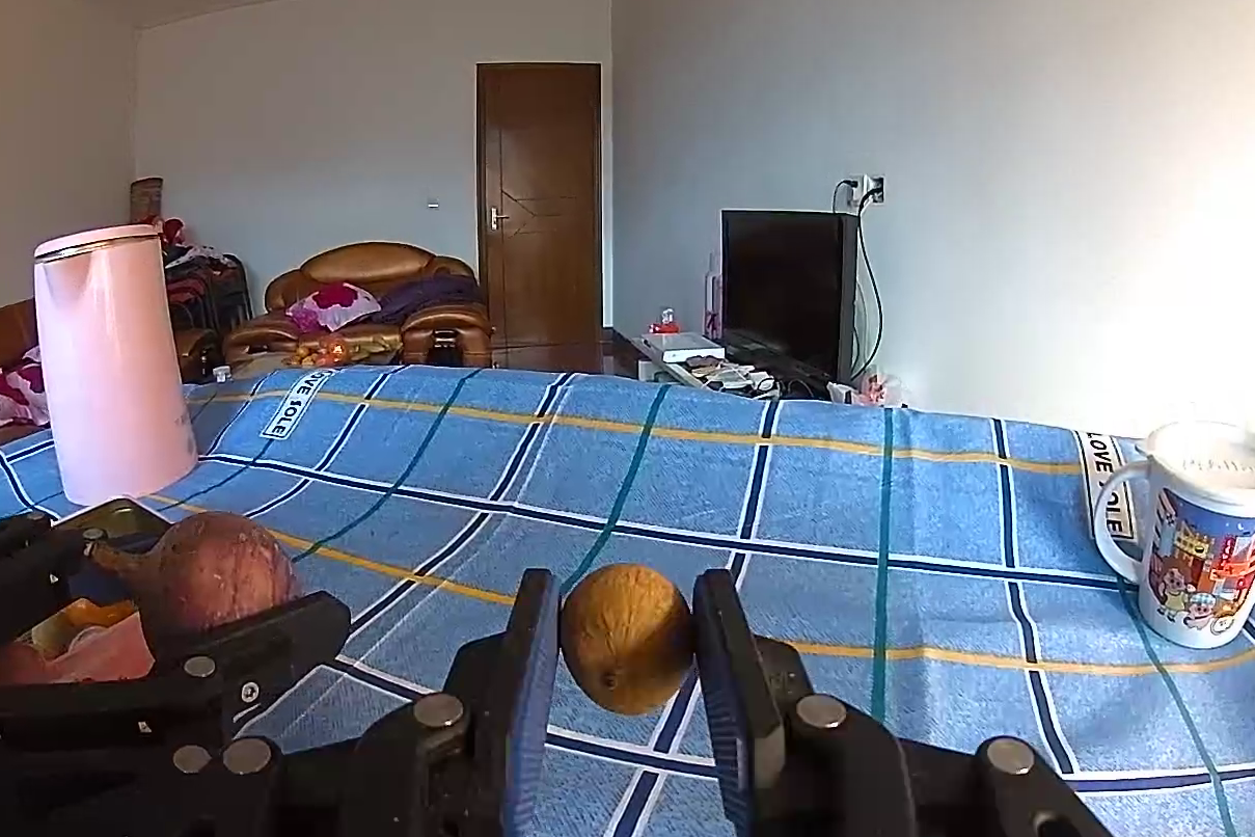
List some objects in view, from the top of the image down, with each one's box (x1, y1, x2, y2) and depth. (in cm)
- brown wooden door: [478, 63, 602, 370]; 414.3 cm
- black television: [721, 210, 858, 382]; 176.0 cm
- pink thermos bottle: [34, 224, 196, 506]; 39.1 cm
- brown leather armchair: [223, 242, 492, 367]; 366.4 cm
- pink and white pillow: [287, 282, 381, 334]; 327.4 cm

